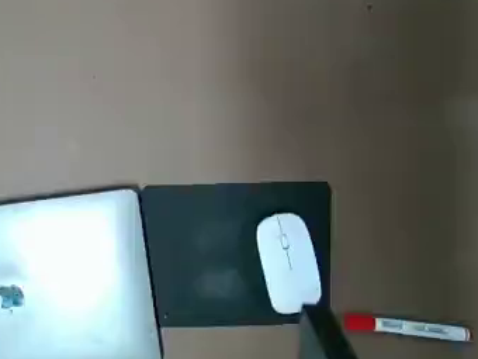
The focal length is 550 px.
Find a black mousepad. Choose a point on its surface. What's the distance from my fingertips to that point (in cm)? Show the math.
Where the fingertips would meet: at (143, 311), depth ~ 15.6 cm
Black mousepad: at (200, 225), depth ~ 59.9 cm
Ahead = object depth - fingertip depth = 59.9 - 15.6 = 44.3 cm
Right of the fingertips ~ 3.9 cm
Down from the fingertips ~ 4.9 cm
Straight-line distance = sqrt(ahead**2 + right**2 + down**2) = sqrt(44.3**2 + 3.9**2 + 4.9**2) = 44.7 cm
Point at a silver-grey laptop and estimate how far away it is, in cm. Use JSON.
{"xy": [52, 271], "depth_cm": 59.7}
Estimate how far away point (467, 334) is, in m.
0.601
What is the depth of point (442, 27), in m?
0.579
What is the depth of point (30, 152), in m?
0.592
